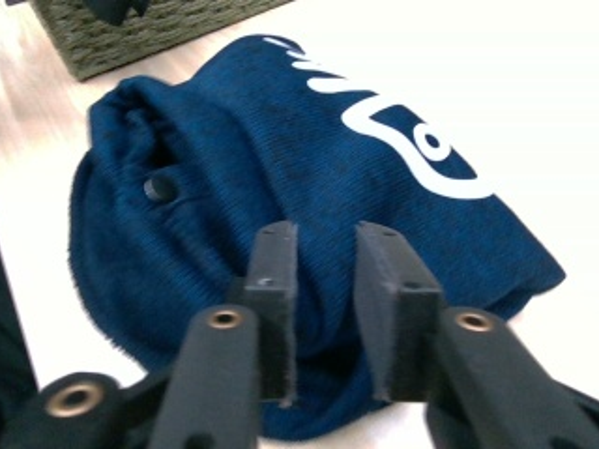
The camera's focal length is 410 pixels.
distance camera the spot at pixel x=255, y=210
14.2 cm from the camera.

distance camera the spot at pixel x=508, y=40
About 33.4 cm.

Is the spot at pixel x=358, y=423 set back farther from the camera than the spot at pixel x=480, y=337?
Yes.

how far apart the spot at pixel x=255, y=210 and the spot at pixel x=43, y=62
Around 34.8 cm, point to point.

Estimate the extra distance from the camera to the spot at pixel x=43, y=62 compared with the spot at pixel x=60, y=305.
About 15.9 cm further away.

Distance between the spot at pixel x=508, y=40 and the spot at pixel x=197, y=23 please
~26.6 cm

